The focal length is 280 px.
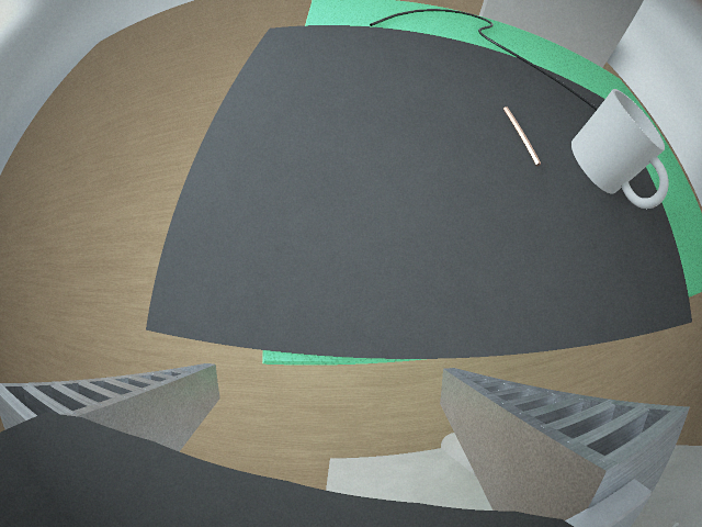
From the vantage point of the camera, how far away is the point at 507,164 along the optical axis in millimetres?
186

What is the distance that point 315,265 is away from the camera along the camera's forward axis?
0.153 metres

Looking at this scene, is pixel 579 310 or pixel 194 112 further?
pixel 194 112

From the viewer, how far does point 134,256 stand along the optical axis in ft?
3.149

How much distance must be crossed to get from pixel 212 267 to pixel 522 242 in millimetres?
199

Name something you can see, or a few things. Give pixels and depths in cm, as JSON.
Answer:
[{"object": "mug", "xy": [620, 148], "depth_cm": 14.4}]

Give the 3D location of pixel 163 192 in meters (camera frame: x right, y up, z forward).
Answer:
(-0.881, 0.333, 1.071)

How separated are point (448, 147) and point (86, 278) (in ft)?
5.094

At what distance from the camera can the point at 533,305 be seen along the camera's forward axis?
0.484 ft

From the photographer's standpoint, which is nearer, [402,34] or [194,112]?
[402,34]

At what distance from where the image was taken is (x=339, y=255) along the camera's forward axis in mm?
155

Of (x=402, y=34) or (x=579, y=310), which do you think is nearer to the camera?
(x=579, y=310)

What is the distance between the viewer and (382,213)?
16.5 centimetres

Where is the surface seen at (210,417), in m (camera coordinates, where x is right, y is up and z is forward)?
(-0.487, -0.532, 0.770)

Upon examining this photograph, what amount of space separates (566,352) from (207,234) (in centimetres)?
128.0

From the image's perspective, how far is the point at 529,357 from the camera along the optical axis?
868 millimetres

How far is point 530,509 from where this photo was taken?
0.103ft
